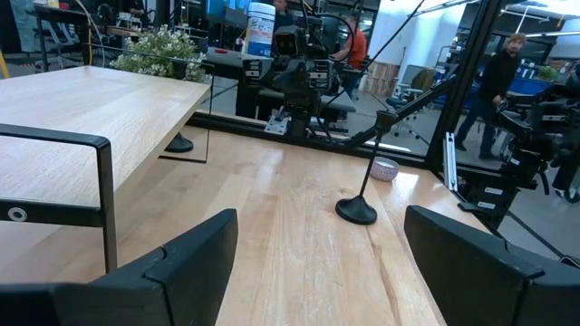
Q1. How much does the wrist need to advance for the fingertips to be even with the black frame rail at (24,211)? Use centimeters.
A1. 2.2 cm

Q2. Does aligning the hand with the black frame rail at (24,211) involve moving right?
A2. no

